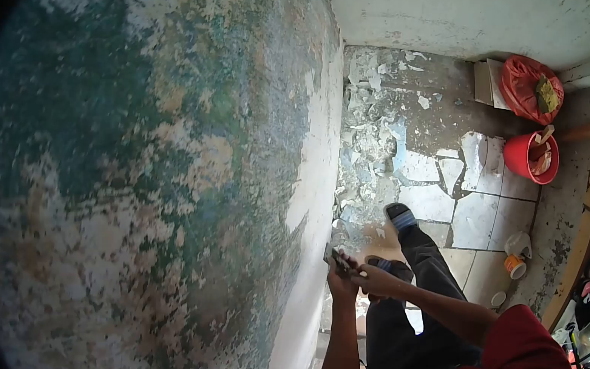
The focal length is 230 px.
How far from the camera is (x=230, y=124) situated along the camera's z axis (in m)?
0.28

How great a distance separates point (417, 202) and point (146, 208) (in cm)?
112.6

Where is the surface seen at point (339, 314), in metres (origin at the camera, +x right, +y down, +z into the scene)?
(0.093, 0.289, 0.452)

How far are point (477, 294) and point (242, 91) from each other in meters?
1.51

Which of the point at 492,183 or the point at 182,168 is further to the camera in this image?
the point at 492,183

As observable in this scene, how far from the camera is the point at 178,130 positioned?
19.9cm

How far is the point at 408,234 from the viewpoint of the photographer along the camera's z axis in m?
0.97

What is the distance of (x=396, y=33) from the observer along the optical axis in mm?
787

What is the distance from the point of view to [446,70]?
86.3 centimetres

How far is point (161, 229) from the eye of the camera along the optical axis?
19.0 cm

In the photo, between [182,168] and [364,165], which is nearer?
[182,168]

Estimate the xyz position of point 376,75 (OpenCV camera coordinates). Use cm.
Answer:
(38.1, -53.0, 98.6)

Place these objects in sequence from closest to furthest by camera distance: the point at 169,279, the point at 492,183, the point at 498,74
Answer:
the point at 169,279 → the point at 498,74 → the point at 492,183

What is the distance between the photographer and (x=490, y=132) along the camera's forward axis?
2.808 ft

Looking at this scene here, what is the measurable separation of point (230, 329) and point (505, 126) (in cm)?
140.5

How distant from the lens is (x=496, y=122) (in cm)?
82.6

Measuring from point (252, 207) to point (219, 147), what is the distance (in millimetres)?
131

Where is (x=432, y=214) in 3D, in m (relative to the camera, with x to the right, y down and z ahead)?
(0.679, 0.148, 1.006)

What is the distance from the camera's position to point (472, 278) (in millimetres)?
951

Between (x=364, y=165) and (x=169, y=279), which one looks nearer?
(x=169, y=279)

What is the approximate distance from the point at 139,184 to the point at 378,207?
1087mm

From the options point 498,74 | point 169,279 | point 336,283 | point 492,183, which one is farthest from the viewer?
point 492,183

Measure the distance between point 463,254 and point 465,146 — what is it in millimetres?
581
